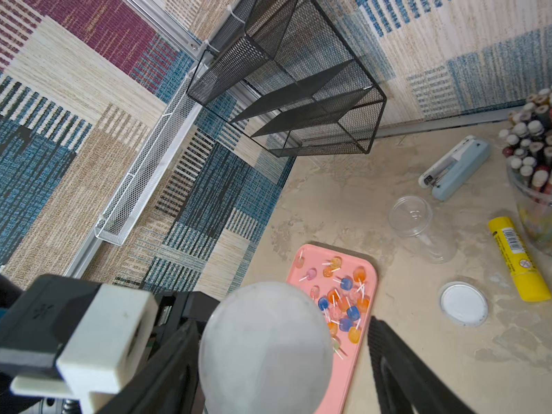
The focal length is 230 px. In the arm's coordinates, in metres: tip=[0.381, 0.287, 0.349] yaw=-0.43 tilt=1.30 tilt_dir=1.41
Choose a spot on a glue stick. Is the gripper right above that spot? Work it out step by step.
Glue stick: at (528, 281)
Going straight down, the gripper lands at: (287, 338)
Error right in the picture ≈ 0.098 m
Error up in the picture ≈ 0.094 m
Picture right, in the arm's axes = (cos(yaw), sin(yaw)) = (cos(-0.43), sin(-0.43)) = (0.909, -0.417)
Picture up, in the arm's axes = (-sin(yaw), cos(yaw)) = (0.417, 0.909)
Move = error right × picture right + error up × picture up = 0.098 × (0.909, -0.417) + 0.094 × (0.417, 0.909) = (0.128, 0.045) m
Target = tip + move = (0.381, 0.287) + (0.128, 0.045) = (0.509, 0.332) m
Distance to move = √(0.128² + 0.045²) = 0.136 m
Lined up (within 0.02 m)? 0.136 ≥ 0.02, so no
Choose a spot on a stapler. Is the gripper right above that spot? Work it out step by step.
Stapler: at (459, 163)
Going straight down, the gripper lands at: (287, 338)
Error right in the picture ≈ 0.109 m
Error up in the picture ≈ 0.274 m
Picture right, in the arm's axes = (cos(yaw), sin(yaw)) = (cos(-0.43), sin(-0.43)) = (0.909, -0.417)
Picture up, in the arm's axes = (-sin(yaw), cos(yaw)) = (0.417, 0.909)
Move = error right × picture right + error up × picture up = 0.109 × (0.909, -0.417) + 0.274 × (0.417, 0.909) = (0.213, 0.204) m
Target = tip + move = (0.381, 0.287) + (0.213, 0.204) = (0.594, 0.491) m
Distance to move = √(0.213² + 0.204²) = 0.295 m
Lined up (within 0.02 m)? 0.295 ≥ 0.02, so no
